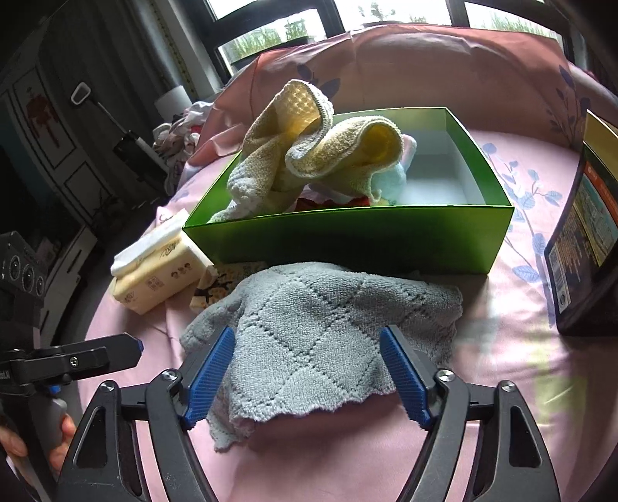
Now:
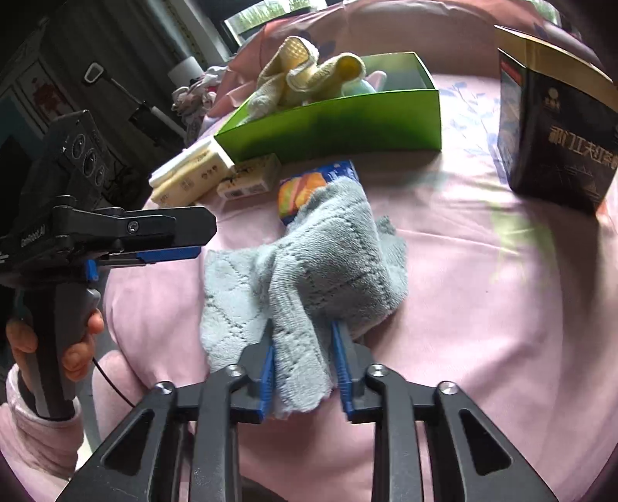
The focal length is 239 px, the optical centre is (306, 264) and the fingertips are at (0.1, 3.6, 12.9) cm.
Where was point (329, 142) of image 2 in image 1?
[342, 257]
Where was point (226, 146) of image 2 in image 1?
[200, 242]
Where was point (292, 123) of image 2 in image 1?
[289, 231]
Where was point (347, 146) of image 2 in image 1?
[366, 264]
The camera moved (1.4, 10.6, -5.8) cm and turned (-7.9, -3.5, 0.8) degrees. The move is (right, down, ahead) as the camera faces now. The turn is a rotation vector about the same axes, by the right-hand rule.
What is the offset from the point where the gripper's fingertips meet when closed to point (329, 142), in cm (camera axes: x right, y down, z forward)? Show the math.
Same point in image 1: (342, 257)
Lens distortion: too large to triangulate
Depth by eye ≈ 24.0 cm
Right of the camera ≈ 2.5 cm
Down from the camera ≈ -13.6 cm
Offset = (right, down, depth) - fingertips = (2.5, -13.6, 24.0) - (0.1, 3.6, 12.9) = (2.4, -17.2, 11.1) cm
Between the fingers? no
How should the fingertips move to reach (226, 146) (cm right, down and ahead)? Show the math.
Same point in image 1: (200, 242)
Lens distortion: too large to triangulate
Depth by eye ≈ 27.4 cm
Right of the camera ≈ -10.5 cm
Down from the camera ≈ -15.5 cm
Offset = (right, down, depth) - fingertips = (-10.5, -15.5, 27.4) - (0.1, 3.6, 12.9) = (-10.6, -19.1, 14.5) cm
Between the fingers? no
